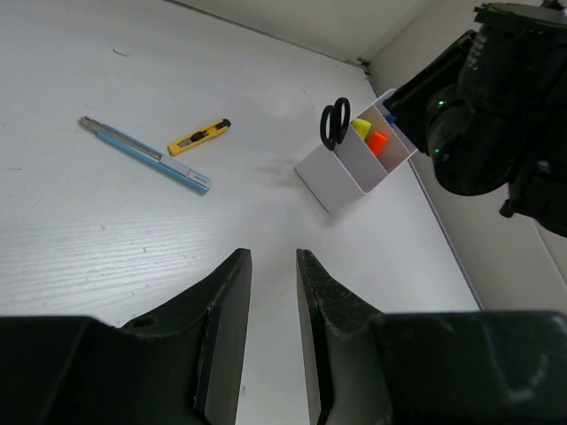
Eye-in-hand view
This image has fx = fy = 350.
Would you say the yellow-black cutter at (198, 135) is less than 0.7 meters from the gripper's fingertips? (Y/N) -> Y
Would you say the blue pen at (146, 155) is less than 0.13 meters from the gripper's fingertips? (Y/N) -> N
